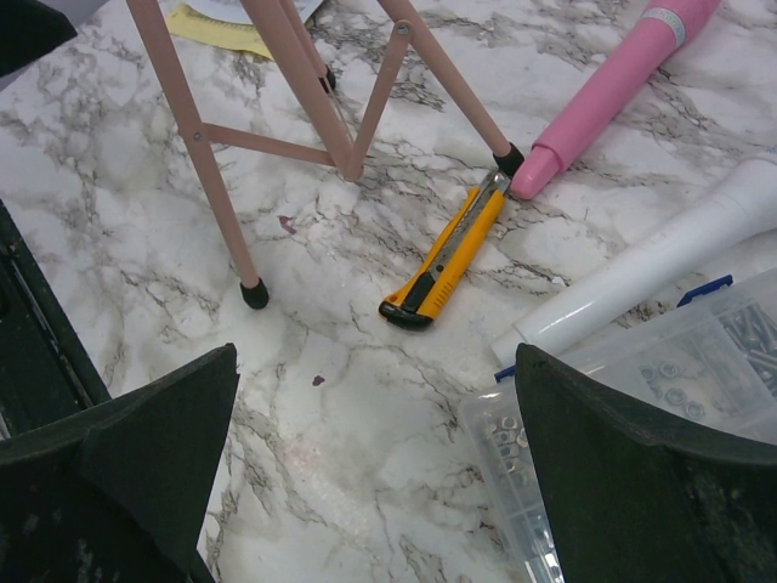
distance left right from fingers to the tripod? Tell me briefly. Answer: I'd say 60 mm left.
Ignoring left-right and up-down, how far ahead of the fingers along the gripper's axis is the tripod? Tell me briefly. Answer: The tripod is 215 mm ahead.
